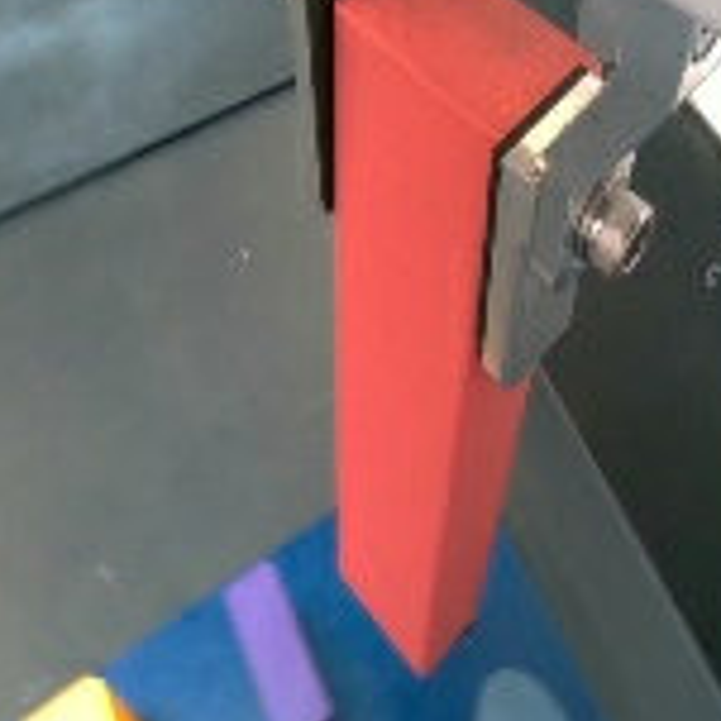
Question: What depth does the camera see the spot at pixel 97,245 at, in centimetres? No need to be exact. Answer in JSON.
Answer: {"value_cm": 50}

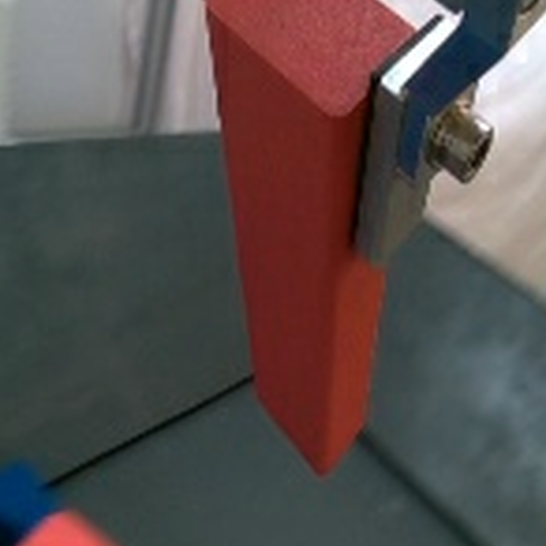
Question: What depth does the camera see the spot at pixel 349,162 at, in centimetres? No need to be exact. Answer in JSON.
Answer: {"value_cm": 12}

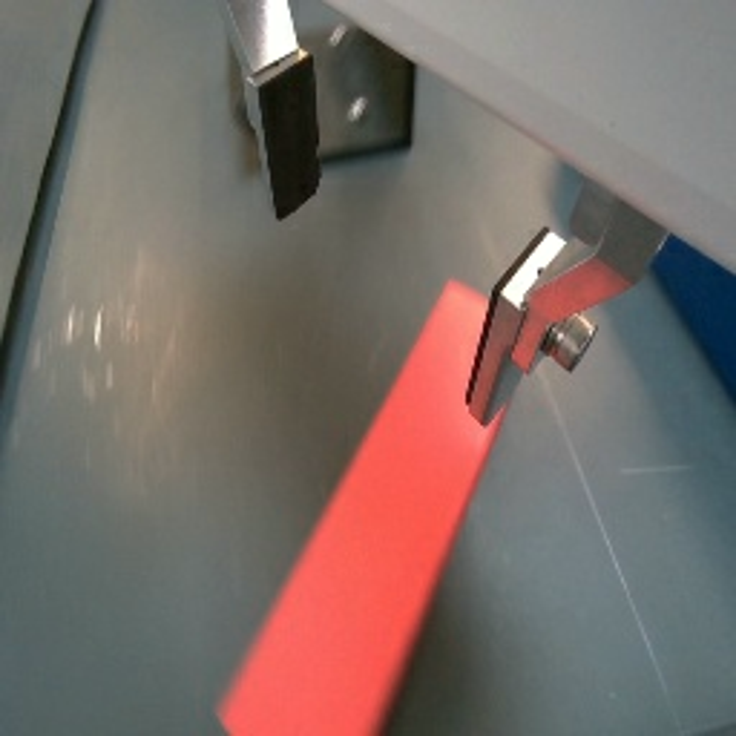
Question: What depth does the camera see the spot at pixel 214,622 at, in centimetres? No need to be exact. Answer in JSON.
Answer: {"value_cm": 16}

